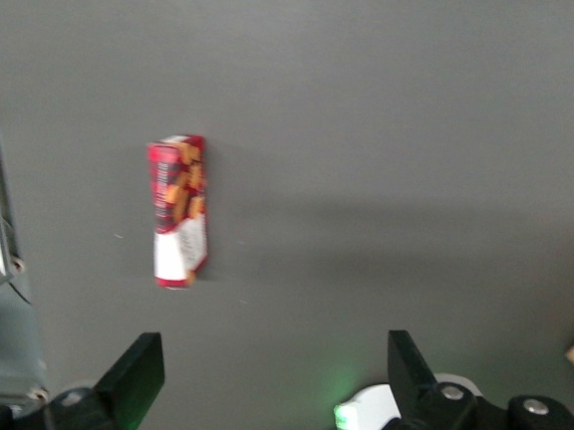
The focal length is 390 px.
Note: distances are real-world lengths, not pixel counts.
The distance of the spot at (491, 47) from the spot at (360, 248) is about thirty-five centimetres.
Relative to the camera, the spot at (570, 15) sits at a depth of fifty-one centimetres.
The nearer to the camera, of the spot at (491, 47) and the spot at (306, 255), is the spot at (491, 47).
The range from the camera to the spot at (360, 248) is sixty-four centimetres.
Seen from the camera, the spot at (527, 42) lies at a depth of fifty-two centimetres.
Depth-wise, of the spot at (497, 1) and the spot at (519, 319), the nearer is the spot at (497, 1).
